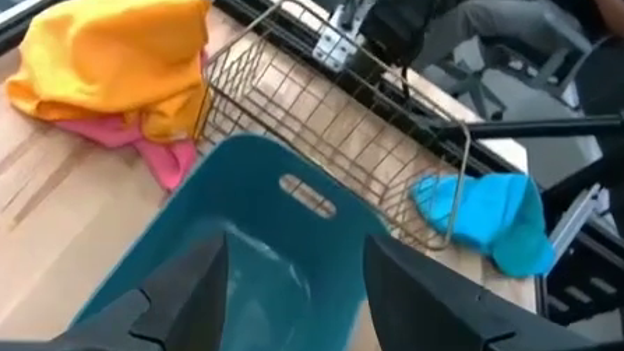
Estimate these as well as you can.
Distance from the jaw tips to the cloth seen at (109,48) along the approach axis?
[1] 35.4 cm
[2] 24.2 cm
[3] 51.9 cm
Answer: [1]
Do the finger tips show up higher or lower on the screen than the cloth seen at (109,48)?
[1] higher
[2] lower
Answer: [2]
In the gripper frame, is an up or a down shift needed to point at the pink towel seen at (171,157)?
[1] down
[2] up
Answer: [1]
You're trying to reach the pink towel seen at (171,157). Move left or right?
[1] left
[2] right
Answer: [1]
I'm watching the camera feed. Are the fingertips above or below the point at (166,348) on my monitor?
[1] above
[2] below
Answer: [1]
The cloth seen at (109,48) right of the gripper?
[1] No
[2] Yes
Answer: [1]
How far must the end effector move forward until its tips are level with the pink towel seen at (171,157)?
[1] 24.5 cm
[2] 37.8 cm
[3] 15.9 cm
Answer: [2]
